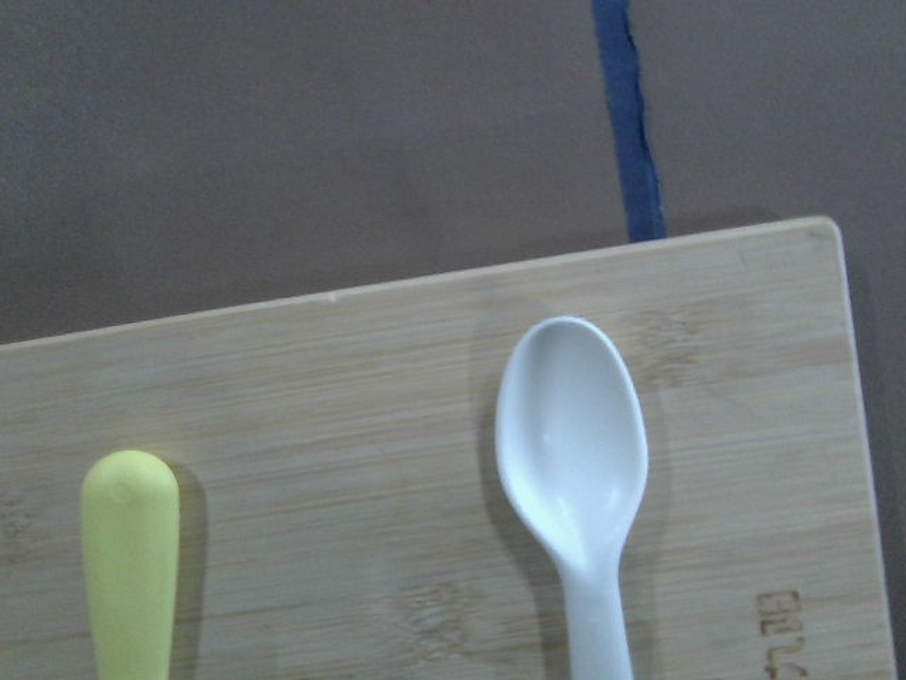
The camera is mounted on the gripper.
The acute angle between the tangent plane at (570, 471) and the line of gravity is 84 deg.
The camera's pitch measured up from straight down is 2 deg.
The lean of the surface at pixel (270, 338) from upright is 89 deg.
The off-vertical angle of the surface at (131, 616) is 77 deg.
